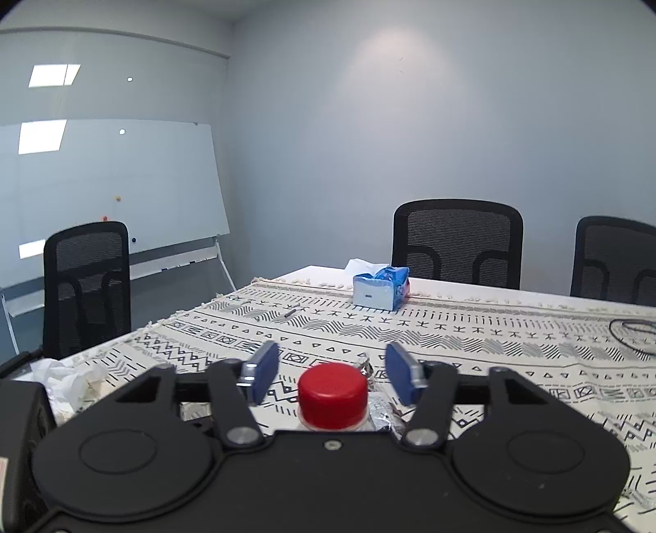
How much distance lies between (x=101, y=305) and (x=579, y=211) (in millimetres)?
2128

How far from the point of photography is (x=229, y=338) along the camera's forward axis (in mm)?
562

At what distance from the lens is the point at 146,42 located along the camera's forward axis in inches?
58.13

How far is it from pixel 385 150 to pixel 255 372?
1.780 meters

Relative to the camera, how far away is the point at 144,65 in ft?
4.995

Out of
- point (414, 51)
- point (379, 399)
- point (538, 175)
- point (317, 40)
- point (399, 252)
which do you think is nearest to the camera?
point (379, 399)

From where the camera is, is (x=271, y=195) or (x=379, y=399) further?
(x=271, y=195)

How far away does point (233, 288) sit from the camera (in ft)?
6.880

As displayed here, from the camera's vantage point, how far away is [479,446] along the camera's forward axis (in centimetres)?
5.0

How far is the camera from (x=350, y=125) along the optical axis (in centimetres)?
173.6

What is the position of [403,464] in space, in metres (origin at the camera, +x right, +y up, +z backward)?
(0.014, -0.036, -0.049)

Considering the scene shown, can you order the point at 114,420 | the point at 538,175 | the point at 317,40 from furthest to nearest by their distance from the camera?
the point at 317,40 > the point at 538,175 > the point at 114,420

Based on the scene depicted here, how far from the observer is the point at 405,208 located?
3.409 feet

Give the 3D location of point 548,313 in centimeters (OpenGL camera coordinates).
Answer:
(52.1, -9.4, -60.1)

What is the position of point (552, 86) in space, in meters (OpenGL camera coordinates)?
(1.191, 1.012, -1.087)

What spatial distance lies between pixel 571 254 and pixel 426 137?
1030 millimetres

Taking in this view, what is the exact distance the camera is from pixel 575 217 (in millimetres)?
1209

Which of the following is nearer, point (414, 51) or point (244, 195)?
point (414, 51)

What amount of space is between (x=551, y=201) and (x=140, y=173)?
2385 mm

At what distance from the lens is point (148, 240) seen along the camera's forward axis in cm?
164.6

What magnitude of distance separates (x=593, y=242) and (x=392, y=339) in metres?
0.865

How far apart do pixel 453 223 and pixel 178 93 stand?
7.019 ft

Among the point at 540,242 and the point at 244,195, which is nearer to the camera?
the point at 540,242
